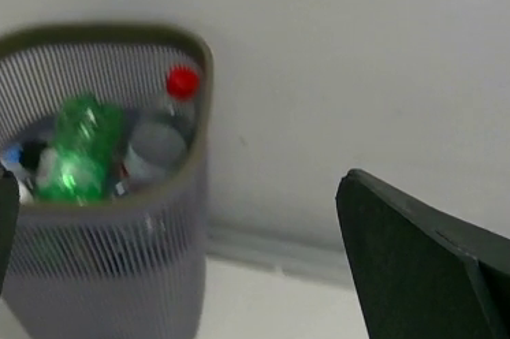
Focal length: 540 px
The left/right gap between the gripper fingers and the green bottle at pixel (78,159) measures 92 millimetres to the left.
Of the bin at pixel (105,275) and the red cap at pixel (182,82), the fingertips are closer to the bin.
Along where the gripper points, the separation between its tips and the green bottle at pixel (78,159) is 195 millimetres.
